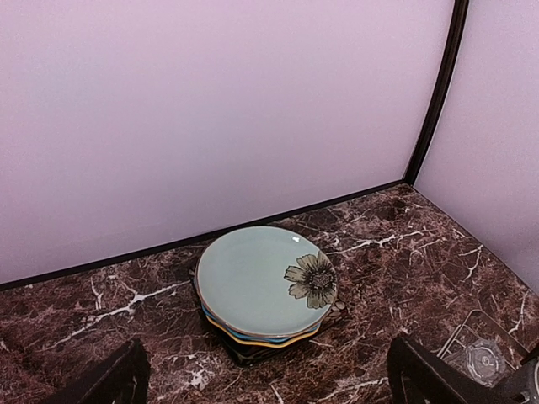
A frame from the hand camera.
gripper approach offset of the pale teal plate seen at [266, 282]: 255 millimeters.
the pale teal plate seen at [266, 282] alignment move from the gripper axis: Right 2 millimeters, down 176 millimeters.
